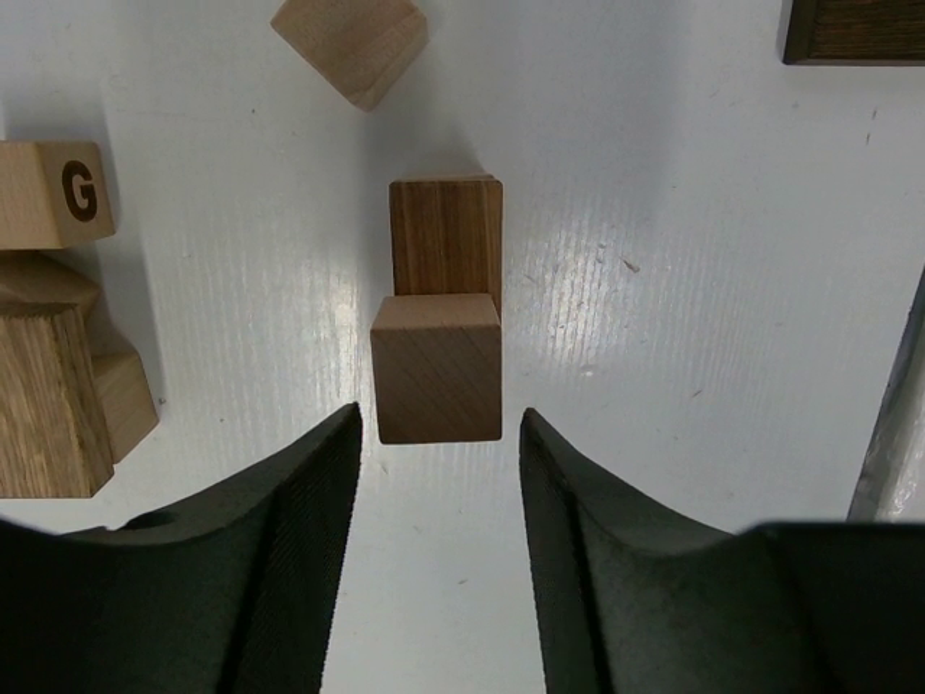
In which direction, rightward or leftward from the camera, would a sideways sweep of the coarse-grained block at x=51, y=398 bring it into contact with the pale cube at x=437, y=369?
Rightward
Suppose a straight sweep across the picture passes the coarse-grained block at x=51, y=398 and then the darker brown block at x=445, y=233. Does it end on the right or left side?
Right
